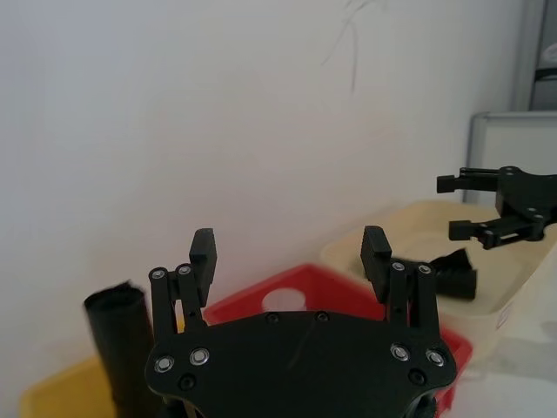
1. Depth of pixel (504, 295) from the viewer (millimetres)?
Around 532 mm
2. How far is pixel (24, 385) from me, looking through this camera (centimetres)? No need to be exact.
Around 33 cm
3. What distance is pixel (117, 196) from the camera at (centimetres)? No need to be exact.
Around 36 cm
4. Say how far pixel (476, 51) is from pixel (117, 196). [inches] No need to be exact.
Around 34 in
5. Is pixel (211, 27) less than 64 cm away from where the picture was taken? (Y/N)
Y
